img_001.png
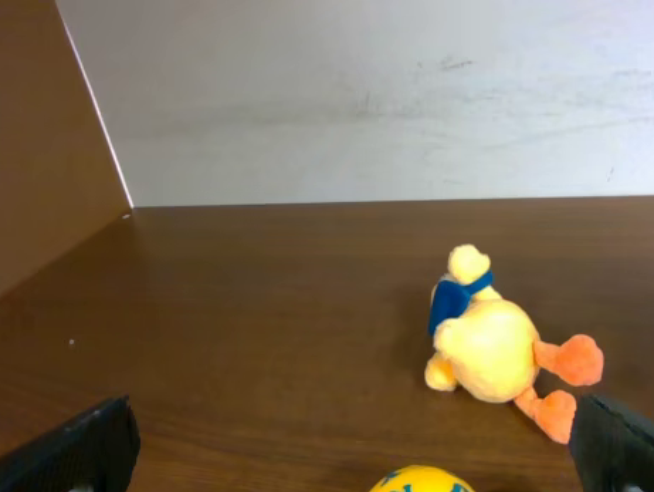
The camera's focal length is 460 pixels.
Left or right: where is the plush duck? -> right
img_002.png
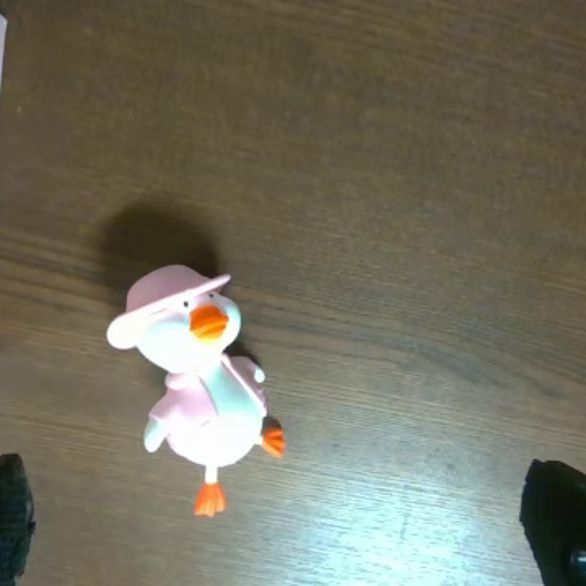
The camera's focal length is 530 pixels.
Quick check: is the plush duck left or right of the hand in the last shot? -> left
